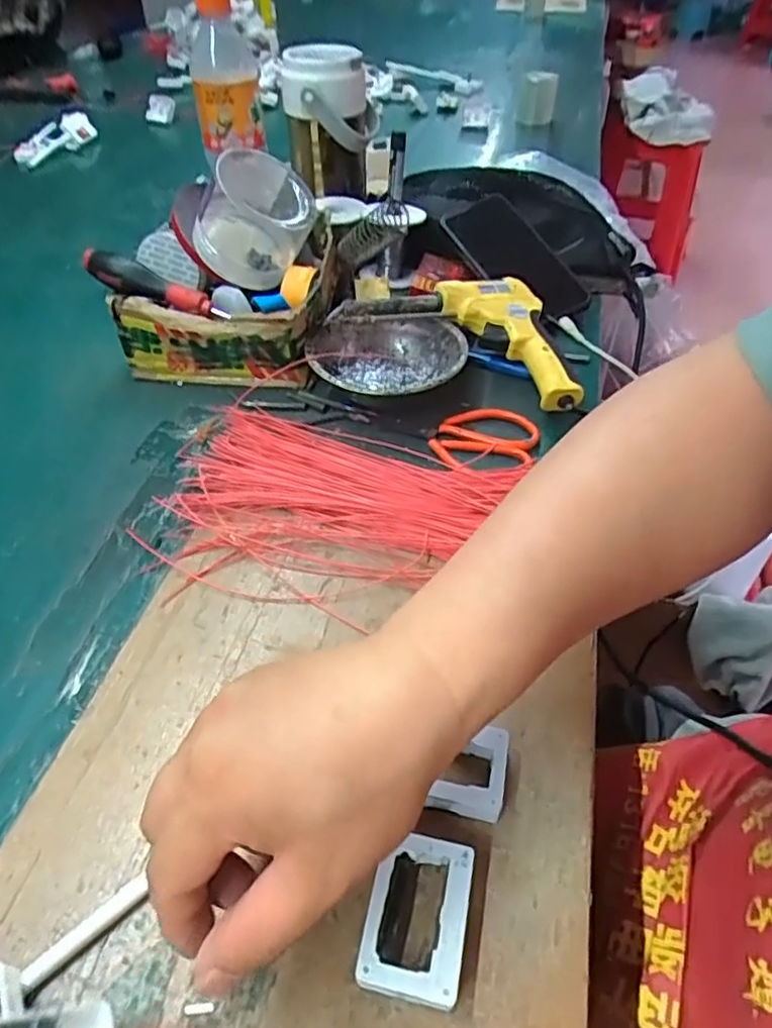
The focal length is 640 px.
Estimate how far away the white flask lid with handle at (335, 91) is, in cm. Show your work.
Opposite edges: (349, 45), (350, 152)
True size across the view: about 10.8 cm
Apparent size = sqrt((350 - 349)^2 + (152 - 45)^2) = 107 px
Depth = focal length * true size / apparent size = 640 * 10.8 / 107 = 64.6 cm
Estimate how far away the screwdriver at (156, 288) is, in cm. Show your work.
Opposite edges: (83, 256), (229, 318)
True size across the view: about 12.7 cm
Apparent size = sqrt((229 - 83)^2 + (318 - 256)^2) = 159 px
Depth = focal length * true size / apparent size = 640 * 12.7 / 159 = 51.1 cm
